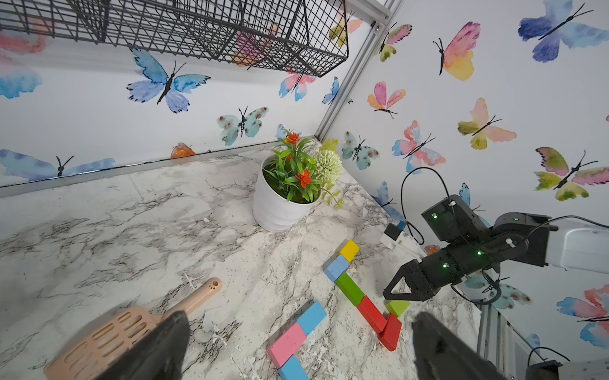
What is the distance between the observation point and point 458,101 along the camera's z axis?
2.086 ft

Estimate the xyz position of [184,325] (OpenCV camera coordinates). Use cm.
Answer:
(-4.8, 5.1, 9.0)

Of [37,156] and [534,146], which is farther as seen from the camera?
[534,146]

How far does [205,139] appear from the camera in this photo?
0.553 m

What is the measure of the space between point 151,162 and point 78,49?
8.93 inches

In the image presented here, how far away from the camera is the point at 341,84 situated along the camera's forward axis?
2.645ft

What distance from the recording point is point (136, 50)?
34.5cm

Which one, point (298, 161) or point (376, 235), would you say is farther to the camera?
point (376, 235)

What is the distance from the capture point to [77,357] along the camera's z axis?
9.41 inches

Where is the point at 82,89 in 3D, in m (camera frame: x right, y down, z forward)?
(-0.326, -0.138, 0.330)

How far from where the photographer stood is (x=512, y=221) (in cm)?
36.0

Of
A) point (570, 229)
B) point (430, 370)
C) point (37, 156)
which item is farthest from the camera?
point (37, 156)

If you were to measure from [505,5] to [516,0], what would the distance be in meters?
0.019

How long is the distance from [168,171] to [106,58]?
0.201 m

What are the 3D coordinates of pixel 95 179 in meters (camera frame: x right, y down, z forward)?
(-0.362, -0.017, 0.389)

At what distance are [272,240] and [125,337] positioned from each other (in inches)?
10.37

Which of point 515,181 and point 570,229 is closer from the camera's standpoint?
point 570,229

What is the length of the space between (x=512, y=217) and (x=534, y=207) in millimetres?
326

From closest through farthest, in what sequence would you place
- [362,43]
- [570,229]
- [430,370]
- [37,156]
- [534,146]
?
[430,370], [570,229], [37,156], [534,146], [362,43]

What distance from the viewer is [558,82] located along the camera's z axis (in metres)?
0.518

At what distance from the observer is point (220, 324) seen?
0.338 m

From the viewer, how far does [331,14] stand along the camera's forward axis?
53.8 centimetres

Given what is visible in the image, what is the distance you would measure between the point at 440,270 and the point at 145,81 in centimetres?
59.2
